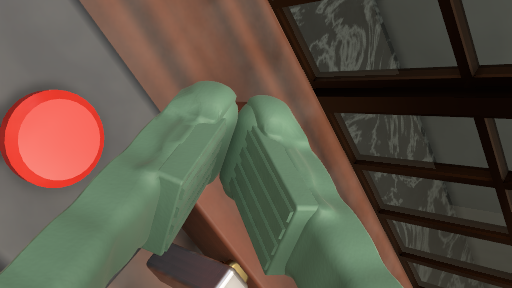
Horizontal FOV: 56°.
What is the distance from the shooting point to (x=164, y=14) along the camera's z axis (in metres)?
0.315

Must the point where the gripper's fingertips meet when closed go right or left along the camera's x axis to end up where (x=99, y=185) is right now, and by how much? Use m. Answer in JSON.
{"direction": "left", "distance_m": 0.021}

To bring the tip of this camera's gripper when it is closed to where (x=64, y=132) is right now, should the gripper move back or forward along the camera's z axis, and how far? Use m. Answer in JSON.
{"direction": "forward", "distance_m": 0.079}

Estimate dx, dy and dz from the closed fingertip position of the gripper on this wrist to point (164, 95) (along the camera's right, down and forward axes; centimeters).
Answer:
(-5.3, -2.8, 18.4)

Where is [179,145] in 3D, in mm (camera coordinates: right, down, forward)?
(-16, 0, 104)

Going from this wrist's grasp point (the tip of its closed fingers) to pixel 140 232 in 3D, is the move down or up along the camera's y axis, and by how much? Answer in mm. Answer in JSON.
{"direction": "down", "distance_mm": 21}

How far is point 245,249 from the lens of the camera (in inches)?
12.26

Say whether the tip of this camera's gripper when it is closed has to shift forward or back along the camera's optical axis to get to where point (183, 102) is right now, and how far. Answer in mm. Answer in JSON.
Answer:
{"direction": "back", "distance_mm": 19}

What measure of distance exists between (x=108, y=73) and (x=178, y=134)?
147 millimetres

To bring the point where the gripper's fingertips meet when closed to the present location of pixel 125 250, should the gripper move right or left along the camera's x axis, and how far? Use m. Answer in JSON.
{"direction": "left", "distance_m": 0.017}

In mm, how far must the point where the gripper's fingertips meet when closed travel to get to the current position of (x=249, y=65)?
240

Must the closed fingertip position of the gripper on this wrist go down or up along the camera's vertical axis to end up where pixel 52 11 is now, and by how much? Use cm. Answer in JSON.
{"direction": "up", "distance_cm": 5.6}

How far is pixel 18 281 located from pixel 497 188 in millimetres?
1326

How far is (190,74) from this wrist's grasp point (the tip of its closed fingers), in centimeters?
20.5

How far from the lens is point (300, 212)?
100mm

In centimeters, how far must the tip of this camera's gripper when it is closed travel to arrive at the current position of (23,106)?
11.4

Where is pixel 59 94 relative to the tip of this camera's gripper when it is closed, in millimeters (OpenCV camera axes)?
(-79, -18, 78)

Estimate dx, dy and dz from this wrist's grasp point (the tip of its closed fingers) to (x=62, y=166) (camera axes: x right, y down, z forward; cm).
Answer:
(-7.8, 1.4, 7.9)

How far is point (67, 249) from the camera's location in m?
0.074

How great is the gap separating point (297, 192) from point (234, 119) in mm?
29
